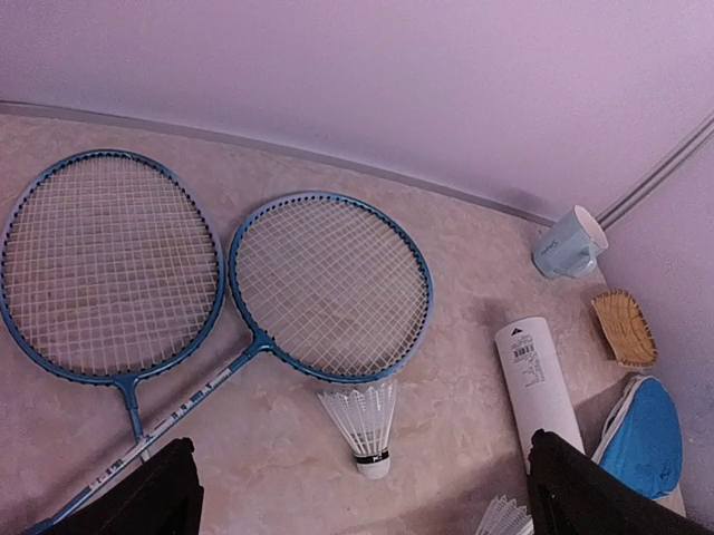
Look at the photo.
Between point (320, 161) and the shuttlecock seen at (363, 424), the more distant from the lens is point (320, 161).
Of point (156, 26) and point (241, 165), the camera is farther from point (241, 165).
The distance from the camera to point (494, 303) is 49.3 centimeters.
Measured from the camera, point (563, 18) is 37.7 centimeters away.
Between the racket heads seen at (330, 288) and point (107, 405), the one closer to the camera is point (107, 405).
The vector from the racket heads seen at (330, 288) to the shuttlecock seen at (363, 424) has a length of 13.5 centimeters.
